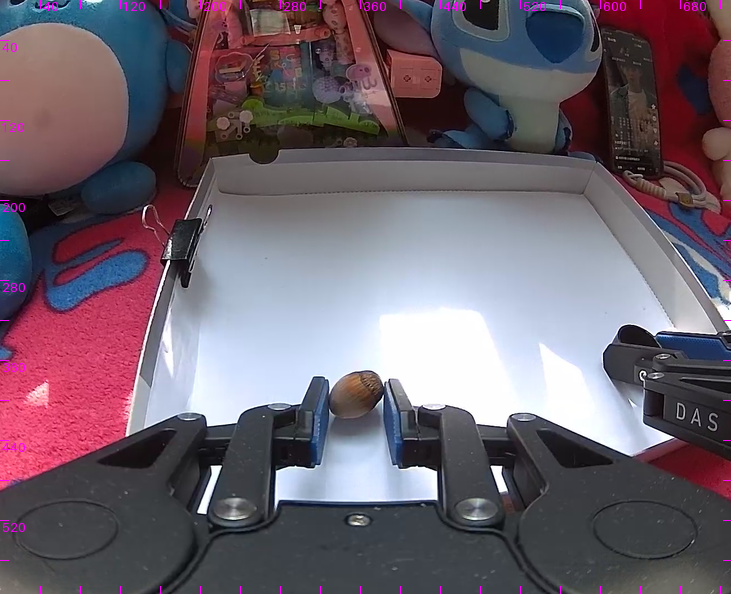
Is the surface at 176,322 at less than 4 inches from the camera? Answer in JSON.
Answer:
{"result": false}
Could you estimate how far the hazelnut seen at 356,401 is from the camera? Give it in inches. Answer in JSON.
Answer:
{"result_in": 6.2}
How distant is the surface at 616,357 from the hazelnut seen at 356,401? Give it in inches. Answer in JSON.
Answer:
{"result_in": 5.2}
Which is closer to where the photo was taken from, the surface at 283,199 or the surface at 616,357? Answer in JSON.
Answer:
{"result": "surface at 616,357"}
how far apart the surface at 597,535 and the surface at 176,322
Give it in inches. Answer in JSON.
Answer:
{"result_in": 7.3}
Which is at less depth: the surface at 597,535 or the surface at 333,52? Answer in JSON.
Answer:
{"result": "surface at 597,535"}
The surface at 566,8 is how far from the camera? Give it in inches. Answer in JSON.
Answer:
{"result_in": 8.2}
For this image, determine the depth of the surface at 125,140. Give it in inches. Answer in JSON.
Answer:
{"result_in": 9.5}
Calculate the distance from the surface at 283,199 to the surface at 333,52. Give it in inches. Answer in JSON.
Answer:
{"result_in": 4.3}
